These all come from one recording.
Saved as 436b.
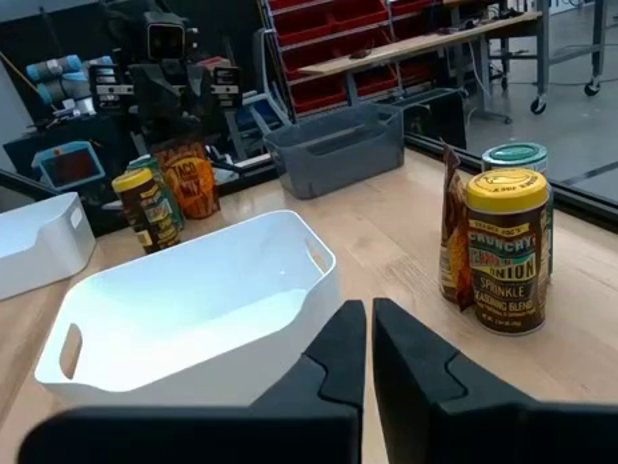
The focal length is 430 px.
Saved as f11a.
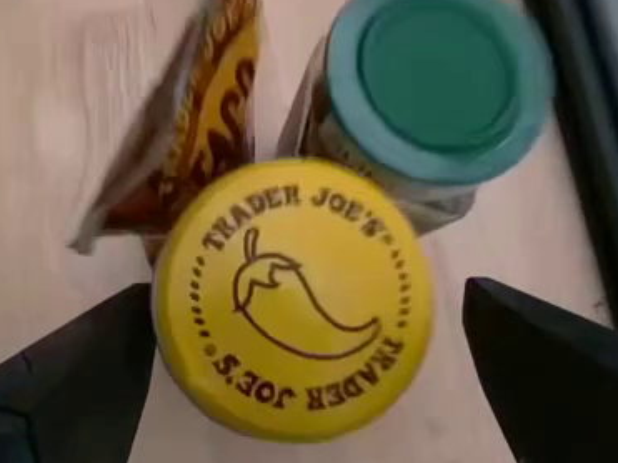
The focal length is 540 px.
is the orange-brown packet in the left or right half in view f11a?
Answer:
left
